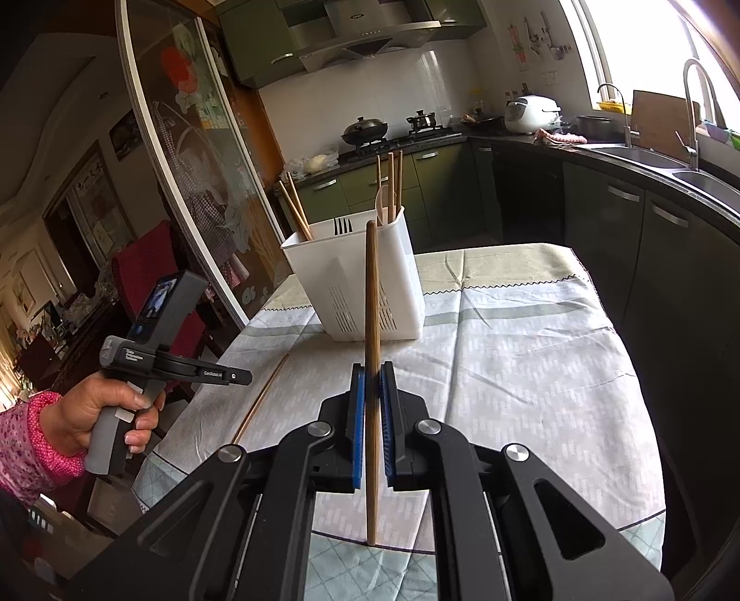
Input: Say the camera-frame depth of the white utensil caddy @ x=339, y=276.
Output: 32.2 centimetres
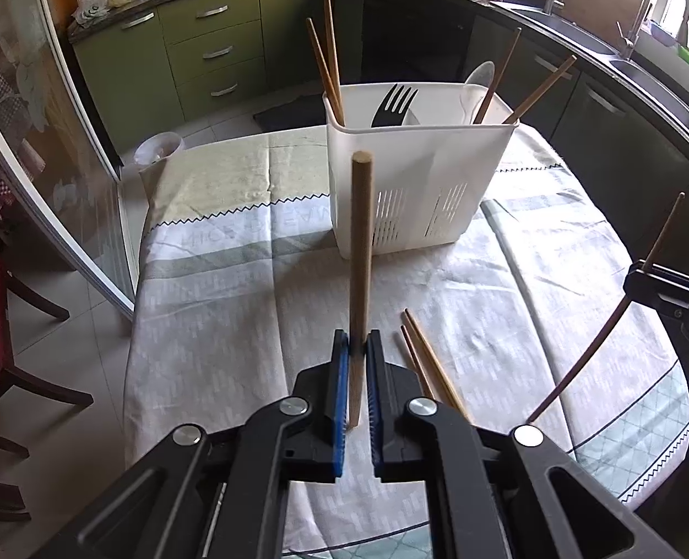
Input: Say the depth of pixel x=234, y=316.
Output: 30.2 centimetres
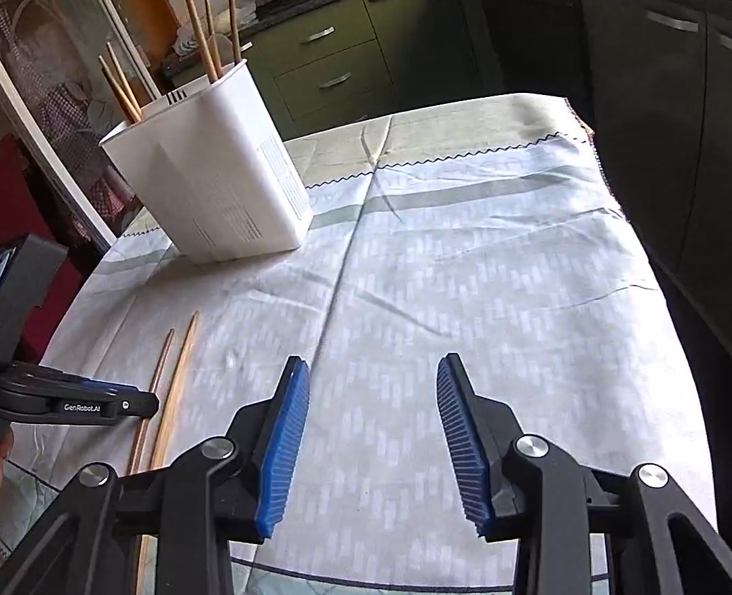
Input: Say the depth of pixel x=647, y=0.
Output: 50.5 centimetres
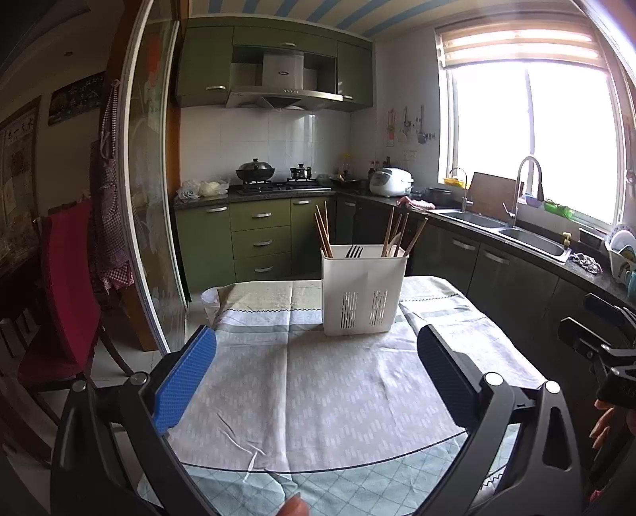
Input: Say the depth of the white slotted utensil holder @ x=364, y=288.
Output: 39.9 centimetres
